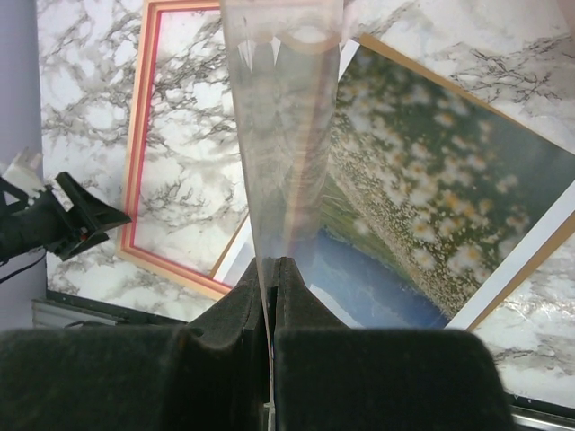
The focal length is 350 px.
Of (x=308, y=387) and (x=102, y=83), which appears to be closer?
(x=308, y=387)

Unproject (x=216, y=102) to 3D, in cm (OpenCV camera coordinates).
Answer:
(-11.0, -17.1, 52.3)

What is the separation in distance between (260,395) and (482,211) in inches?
14.48

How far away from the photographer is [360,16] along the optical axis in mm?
418

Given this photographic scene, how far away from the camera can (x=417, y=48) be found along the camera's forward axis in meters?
0.392

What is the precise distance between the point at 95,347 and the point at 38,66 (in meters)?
0.959

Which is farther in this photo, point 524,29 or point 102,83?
point 102,83

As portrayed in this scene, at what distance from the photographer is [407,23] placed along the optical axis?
15.54 inches

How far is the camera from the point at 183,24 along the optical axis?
54.5 cm

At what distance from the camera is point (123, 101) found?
2.023ft

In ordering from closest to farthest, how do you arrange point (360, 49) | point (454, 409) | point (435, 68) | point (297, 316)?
point (454, 409) → point (297, 316) → point (435, 68) → point (360, 49)

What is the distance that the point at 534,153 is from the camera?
345 millimetres

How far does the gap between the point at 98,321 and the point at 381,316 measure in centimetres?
55.4

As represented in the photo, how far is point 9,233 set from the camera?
0.437 metres

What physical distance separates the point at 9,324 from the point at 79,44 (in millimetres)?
602

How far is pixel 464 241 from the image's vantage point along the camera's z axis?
1.240ft

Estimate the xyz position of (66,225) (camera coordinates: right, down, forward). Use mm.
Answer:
(-320, 12, 499)

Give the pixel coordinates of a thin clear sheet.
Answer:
(283, 135)
